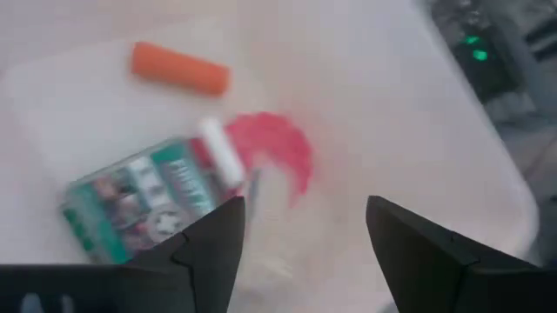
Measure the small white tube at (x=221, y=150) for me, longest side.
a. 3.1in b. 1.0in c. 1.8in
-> a
